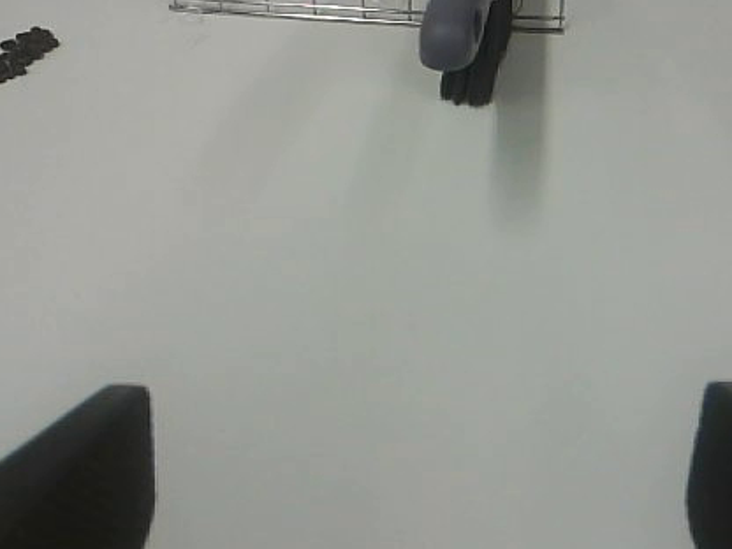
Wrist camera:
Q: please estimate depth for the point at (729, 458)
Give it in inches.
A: Roughly 4 inches from the viewpoint.
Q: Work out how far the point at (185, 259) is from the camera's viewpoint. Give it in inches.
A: It's 19 inches away.
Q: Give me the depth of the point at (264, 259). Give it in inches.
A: Maybe 19 inches.
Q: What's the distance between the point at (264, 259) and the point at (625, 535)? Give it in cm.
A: It's about 23 centimetres.
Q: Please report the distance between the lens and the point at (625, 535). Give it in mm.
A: Approximately 377 millimetres.
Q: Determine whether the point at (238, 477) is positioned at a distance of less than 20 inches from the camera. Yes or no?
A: Yes.
